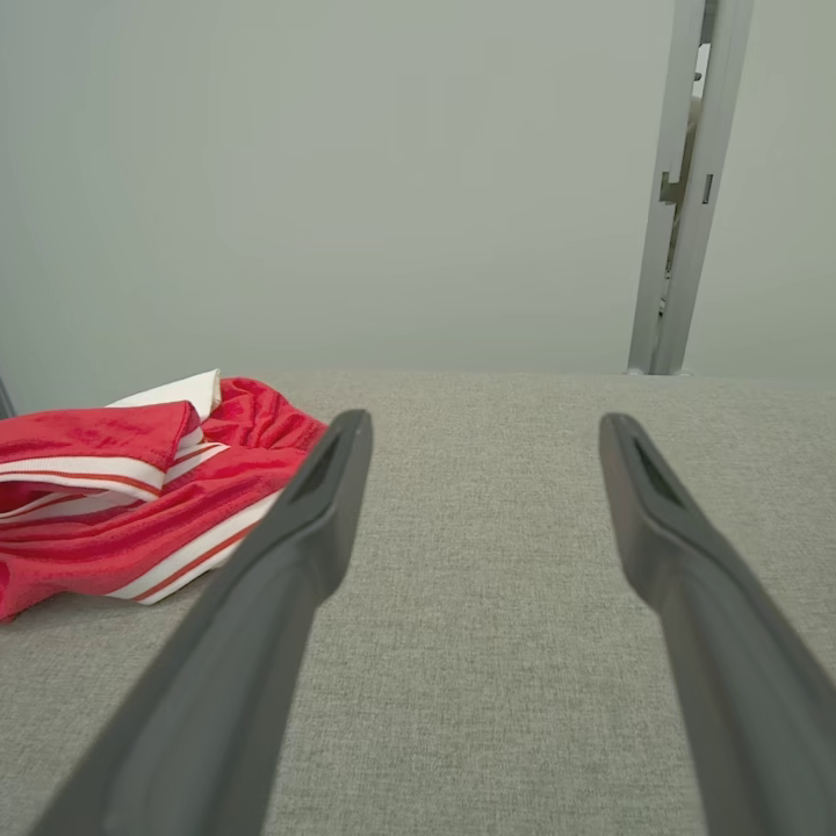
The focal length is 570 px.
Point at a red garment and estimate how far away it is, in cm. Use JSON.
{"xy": [77, 501], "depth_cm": 26.0}
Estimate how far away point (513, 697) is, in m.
0.22
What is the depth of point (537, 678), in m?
0.23
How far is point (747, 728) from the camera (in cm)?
5.8
